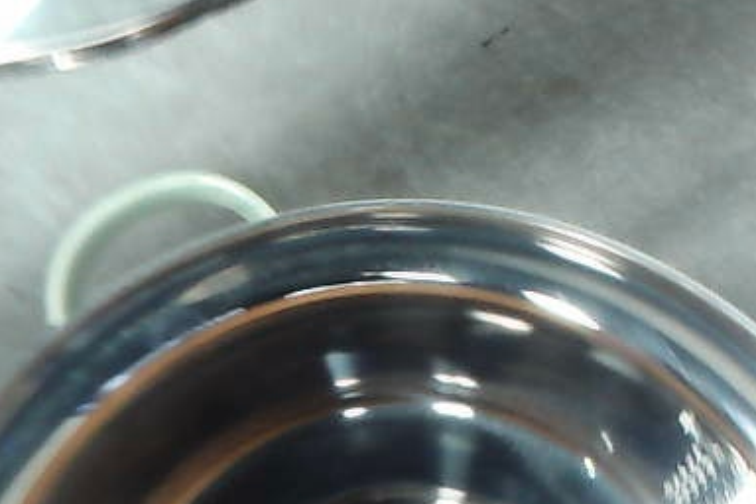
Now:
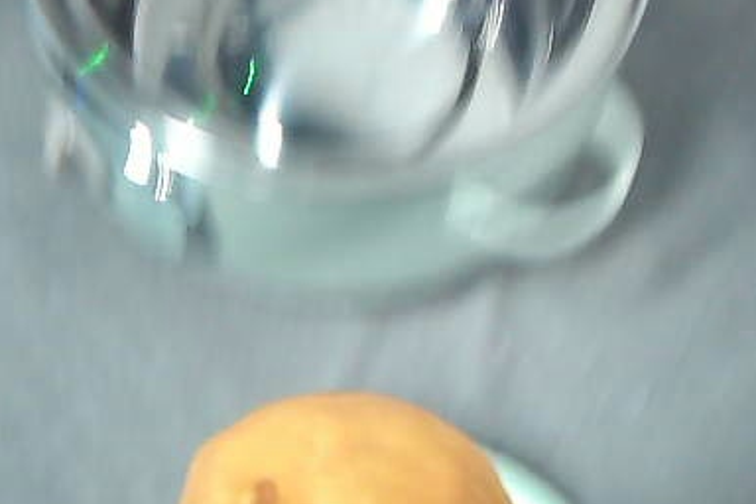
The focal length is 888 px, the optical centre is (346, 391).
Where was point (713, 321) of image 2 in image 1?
out of view
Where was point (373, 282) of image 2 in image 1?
out of view
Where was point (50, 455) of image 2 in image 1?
out of view
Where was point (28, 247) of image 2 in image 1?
out of view
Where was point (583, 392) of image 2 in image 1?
out of view
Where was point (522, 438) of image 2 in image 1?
out of view
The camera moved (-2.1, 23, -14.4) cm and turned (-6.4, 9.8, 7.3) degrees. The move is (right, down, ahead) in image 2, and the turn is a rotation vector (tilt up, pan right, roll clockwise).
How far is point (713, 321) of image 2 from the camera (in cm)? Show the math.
Match in image 1: out of view, so can't triangulate
Depth by eye ≈ 43.6 cm
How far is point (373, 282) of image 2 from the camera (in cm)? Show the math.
Match in image 1: out of view, so can't triangulate
Depth by eye ≈ 38.0 cm
